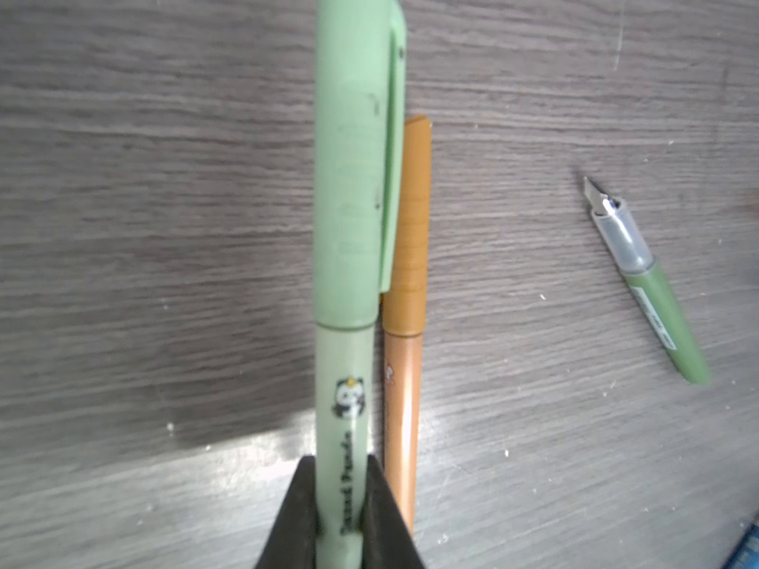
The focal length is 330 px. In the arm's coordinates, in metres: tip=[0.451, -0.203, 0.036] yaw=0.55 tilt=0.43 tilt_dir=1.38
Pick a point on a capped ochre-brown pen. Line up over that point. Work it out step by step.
Capped ochre-brown pen: pixel (400, 416)
Where the gripper would land: (332, 479)
Error right in the image: about 0.026 m
Error up in the image: about 0.008 m
Image right, in the arm's axes = (cos(yaw), sin(yaw)) = (cos(0.55), sin(0.55)) = (0.853, 0.523)
Image up, in the arm's axes = (-sin(yaw), cos(yaw)) = (-0.523, 0.853)
Move = error right * image right + error up * image up = 0.026 * (0.853, 0.523) + 0.008 * (-0.523, 0.853) = (0.018, 0.020) m
New position = tip + move = (0.451, -0.203) + (0.018, 0.020) = (0.469, -0.183) m
Length of the move = sqrt(0.018^2 + 0.020^2) = 0.027 m
Already lined up (within 0.02 m)? 0.027 >= 0.02, so no
